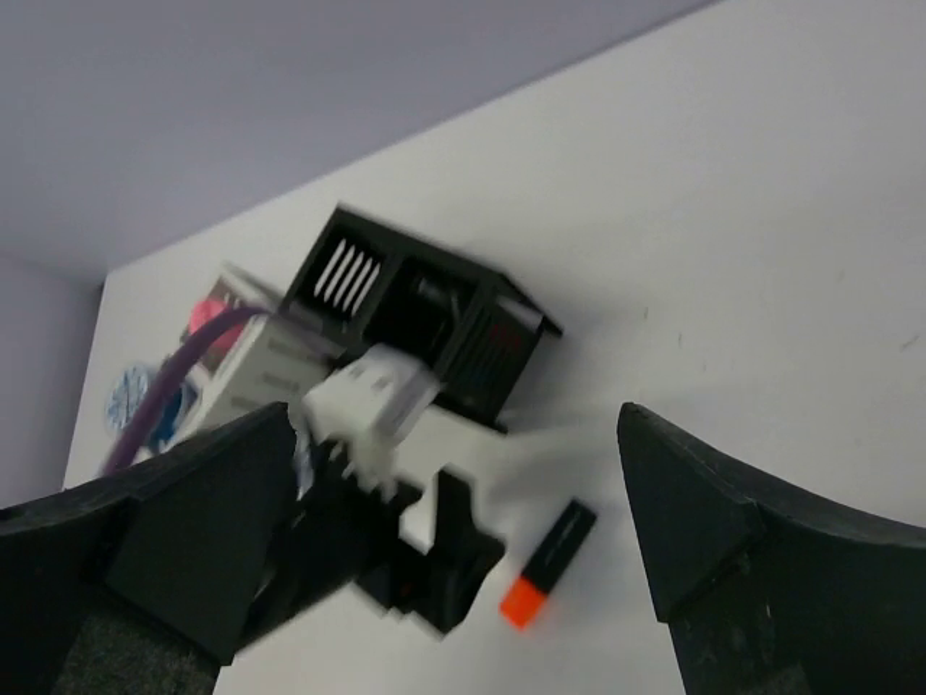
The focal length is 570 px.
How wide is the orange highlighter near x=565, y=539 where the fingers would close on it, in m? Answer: I'd estimate 0.025 m.
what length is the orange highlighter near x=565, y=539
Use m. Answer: Estimated 0.104 m.
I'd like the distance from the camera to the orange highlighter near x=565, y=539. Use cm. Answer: Its depth is about 42.7 cm.
